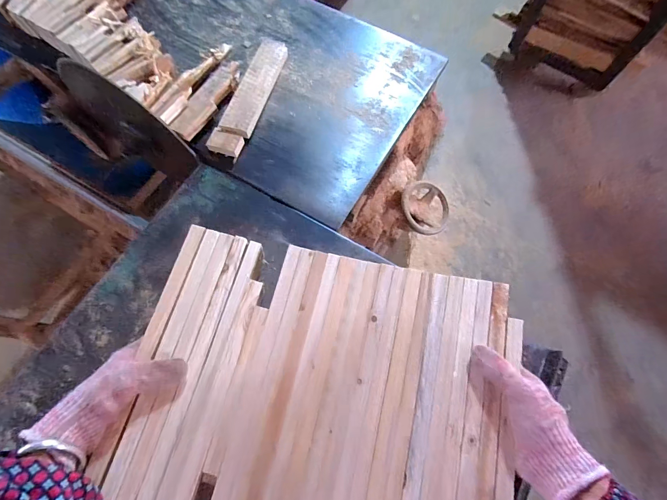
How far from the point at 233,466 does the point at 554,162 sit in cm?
164.5

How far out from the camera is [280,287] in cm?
40.5

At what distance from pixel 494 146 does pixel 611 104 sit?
1.454 feet

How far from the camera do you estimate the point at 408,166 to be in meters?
0.608

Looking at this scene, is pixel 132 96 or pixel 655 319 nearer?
pixel 132 96

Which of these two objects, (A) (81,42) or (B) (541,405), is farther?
(A) (81,42)

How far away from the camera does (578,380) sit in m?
1.138

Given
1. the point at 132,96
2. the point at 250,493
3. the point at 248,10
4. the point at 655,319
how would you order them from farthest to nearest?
the point at 655,319 > the point at 248,10 > the point at 132,96 > the point at 250,493

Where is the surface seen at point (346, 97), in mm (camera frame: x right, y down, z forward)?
(23, -265, 574)

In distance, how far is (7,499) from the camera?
0.815 feet

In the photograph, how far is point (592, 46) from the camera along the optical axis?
1.235 m

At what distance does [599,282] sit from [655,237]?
0.323 metres

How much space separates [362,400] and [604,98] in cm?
158.1

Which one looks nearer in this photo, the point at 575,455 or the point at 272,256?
the point at 575,455

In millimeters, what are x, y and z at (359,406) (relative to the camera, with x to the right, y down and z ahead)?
(29, 172, 365)

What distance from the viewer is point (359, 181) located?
517mm

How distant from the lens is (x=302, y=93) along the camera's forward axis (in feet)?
1.900

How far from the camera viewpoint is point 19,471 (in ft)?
0.862

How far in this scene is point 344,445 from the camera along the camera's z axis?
354 millimetres

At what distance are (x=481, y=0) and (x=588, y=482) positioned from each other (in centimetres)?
176.2

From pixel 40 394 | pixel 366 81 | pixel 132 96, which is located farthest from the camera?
pixel 366 81

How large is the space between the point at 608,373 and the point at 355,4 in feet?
6.609

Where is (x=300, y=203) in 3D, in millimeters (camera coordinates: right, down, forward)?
(-50, -71, 508)
